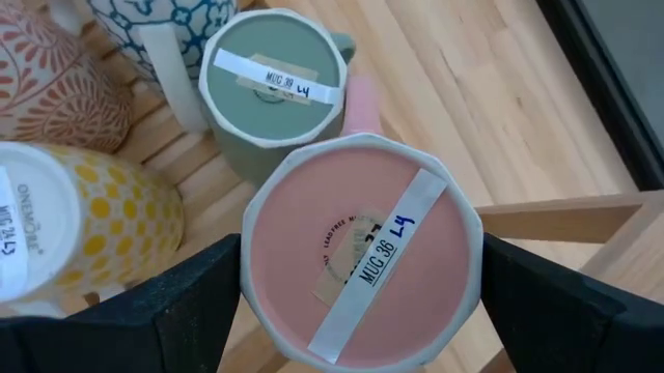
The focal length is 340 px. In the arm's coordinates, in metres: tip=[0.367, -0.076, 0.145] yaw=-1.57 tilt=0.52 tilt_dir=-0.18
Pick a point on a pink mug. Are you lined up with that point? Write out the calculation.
Pink mug: pixel (357, 249)
Spot straight below the gripper: (362, 246)
Offset right in the picture ≈ -0.004 m
Offset up in the picture ≈ 0.000 m
Picture right, in the arm's axes = (cos(yaw), sin(yaw)) = (cos(-1.57), sin(-1.57)) = (0.001, -1.000)
Picture up, in the arm's axes = (-sin(yaw), cos(yaw)) = (1.000, 0.001)
Move = offset right × picture right + offset up × picture up = -0.004 × (0.001, -1.000) + 0.000 × (1.000, 0.001) = (0.000, 0.004) m
Target = tip + move = (0.367, -0.076) + (0.000, 0.004) = (0.367, -0.072) m
Distance to move = √(0.000² + 0.004²) = 0.004 m
Lined up (within 0.02 m)? 0.004 < 0.02, so yes
